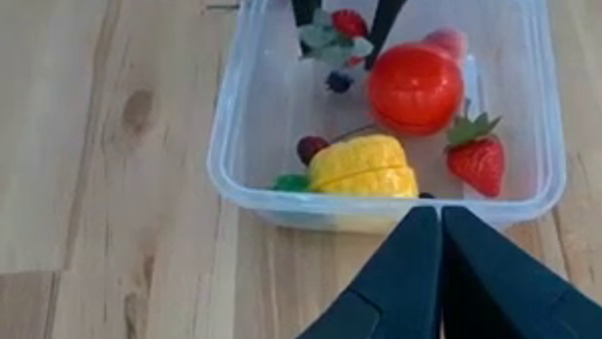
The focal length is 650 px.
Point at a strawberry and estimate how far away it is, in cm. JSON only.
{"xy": [476, 151], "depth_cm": 36.2}
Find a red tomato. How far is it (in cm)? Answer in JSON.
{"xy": [418, 81], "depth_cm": 36.6}
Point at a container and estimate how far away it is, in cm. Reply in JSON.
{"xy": [279, 107], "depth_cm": 40.1}
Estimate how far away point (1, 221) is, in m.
0.358
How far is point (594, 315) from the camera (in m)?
0.068
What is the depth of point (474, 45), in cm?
43.0
